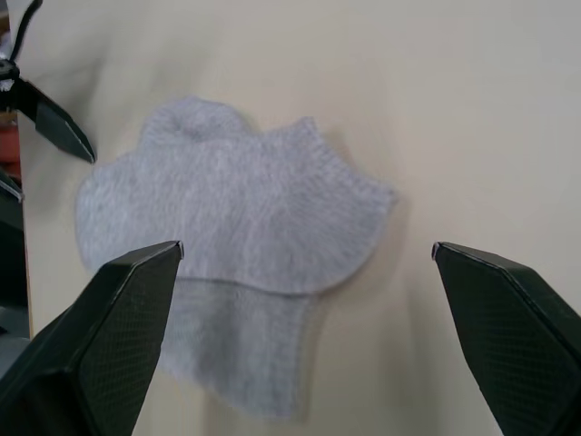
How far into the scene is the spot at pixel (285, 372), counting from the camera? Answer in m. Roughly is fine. 0.14 m
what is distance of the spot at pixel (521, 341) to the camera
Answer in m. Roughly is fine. 0.07 m
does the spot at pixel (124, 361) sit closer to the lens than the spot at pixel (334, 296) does yes
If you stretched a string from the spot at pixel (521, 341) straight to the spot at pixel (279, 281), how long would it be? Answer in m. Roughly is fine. 0.11 m
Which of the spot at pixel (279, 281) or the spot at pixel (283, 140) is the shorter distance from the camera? the spot at pixel (279, 281)
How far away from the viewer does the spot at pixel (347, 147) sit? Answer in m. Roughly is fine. 0.18 m
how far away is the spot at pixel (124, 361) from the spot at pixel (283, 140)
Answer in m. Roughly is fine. 0.14 m
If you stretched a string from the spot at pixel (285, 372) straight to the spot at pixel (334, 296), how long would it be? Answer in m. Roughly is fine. 0.04 m
